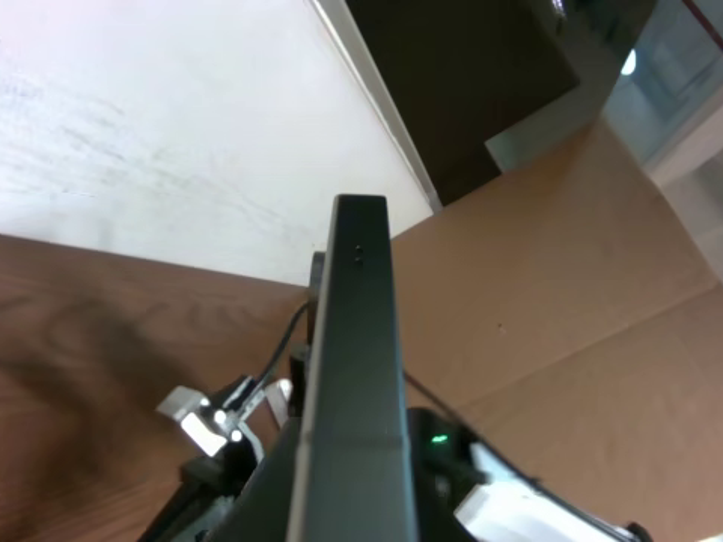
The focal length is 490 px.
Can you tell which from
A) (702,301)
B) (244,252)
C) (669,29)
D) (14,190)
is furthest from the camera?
(669,29)

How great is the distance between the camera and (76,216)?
0.482m

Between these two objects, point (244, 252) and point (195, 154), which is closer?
point (195, 154)

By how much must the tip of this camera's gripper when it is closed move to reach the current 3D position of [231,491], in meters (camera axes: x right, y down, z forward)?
(-0.085, 0.119, 0.238)

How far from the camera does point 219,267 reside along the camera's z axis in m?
0.806

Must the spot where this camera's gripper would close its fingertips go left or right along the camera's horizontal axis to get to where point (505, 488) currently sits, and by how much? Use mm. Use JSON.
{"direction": "right", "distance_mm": 119}

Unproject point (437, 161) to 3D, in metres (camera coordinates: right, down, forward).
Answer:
(0.158, -0.228, 1.031)

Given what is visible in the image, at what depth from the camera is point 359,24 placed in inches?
20.34

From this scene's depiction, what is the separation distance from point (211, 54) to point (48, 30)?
0.379 ft

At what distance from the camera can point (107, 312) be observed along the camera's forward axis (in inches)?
20.88

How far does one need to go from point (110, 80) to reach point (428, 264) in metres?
0.860

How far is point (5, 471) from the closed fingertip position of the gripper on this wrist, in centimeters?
37.5

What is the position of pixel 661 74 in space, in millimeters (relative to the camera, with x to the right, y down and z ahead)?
(1856, -1216, 3076)

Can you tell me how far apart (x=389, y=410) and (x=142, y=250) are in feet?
2.044

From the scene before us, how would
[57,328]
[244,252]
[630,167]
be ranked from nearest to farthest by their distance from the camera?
[57,328]
[244,252]
[630,167]

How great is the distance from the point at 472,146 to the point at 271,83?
713 millimetres

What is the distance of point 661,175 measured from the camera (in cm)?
294.0

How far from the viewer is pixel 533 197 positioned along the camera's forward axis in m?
1.071

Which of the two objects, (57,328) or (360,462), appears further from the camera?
(57,328)

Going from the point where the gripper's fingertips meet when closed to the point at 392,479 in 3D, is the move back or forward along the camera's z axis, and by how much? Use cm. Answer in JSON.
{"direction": "back", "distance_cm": 3.2}

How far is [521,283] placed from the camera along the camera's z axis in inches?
41.73

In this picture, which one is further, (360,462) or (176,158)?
(176,158)

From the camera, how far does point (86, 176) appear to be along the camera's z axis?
0.434 metres

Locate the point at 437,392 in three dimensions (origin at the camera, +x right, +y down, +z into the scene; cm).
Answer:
(16.7, 26.9, 109.1)

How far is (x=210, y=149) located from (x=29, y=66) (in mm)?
195

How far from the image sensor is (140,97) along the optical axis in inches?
14.95

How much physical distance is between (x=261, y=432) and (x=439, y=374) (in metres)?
0.511
